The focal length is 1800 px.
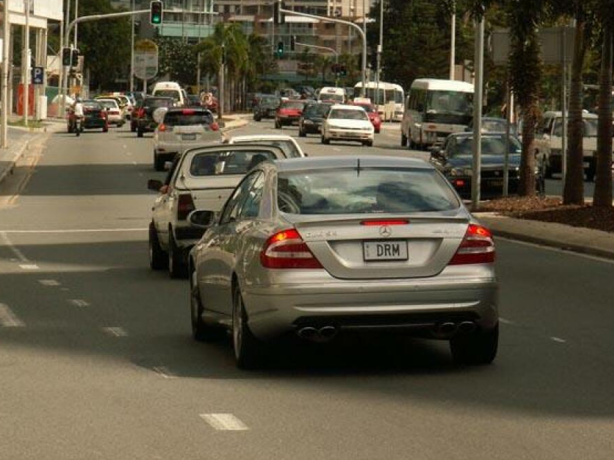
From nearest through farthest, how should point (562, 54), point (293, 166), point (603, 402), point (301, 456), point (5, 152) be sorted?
point (301, 456) < point (603, 402) < point (293, 166) < point (562, 54) < point (5, 152)

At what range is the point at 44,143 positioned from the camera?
2849 inches

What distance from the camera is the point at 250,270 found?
1288cm

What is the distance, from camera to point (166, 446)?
32.2 feet

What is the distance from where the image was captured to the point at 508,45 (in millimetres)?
36374

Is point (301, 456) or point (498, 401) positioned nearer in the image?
point (301, 456)

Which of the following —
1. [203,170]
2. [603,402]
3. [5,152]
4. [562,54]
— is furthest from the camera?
[5,152]

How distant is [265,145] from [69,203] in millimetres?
16600

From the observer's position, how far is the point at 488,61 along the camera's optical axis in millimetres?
72268

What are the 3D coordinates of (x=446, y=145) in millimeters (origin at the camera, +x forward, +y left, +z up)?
(42131, -3262, 1979)

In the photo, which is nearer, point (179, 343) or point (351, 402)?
point (351, 402)

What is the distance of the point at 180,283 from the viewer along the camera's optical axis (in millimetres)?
20809

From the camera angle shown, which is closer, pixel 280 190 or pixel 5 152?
pixel 280 190

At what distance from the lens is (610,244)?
25.6 m

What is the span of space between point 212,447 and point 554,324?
23.3 ft

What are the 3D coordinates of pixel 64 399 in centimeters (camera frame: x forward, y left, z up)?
(1161, 156, -109)

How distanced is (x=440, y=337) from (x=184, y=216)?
911 cm

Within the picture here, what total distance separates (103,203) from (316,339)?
2685 cm

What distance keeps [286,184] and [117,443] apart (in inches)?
150

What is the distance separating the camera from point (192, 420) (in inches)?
422

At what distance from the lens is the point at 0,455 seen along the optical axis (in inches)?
374

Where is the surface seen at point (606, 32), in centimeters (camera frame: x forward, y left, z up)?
(3218, -538, 354)

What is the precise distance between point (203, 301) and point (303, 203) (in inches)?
86.3
